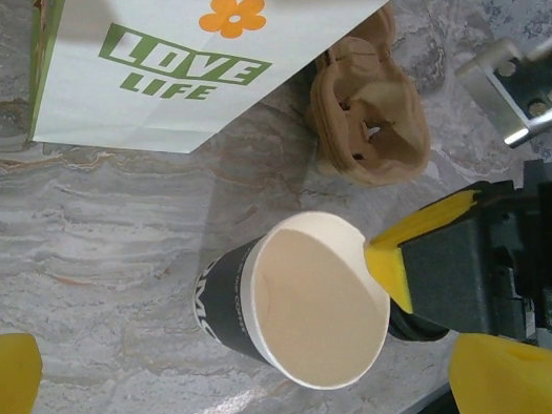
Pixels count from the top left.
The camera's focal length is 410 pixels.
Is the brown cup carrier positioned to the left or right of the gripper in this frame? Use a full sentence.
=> In this image, the brown cup carrier sits on the gripper's right.
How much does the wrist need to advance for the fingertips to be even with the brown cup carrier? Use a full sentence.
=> Depth-wise, along the approach, the brown cup carrier lies in front of the fingers by 309 mm.
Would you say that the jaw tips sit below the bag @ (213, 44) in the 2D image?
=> Yes.
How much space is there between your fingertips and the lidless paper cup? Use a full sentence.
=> Right now, the lidless paper cup is 187 mm from the gripper tips.
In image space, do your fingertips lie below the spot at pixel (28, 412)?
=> No.
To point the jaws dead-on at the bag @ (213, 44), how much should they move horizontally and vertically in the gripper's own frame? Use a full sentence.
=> The sideways and vertical offset from the gripper's axis to the bag @ (213, 44) is 13 mm left and 57 mm up.
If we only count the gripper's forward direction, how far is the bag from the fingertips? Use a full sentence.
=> Only counting the approach direction, the bag is forward of the fingertip plane by 111 mm.
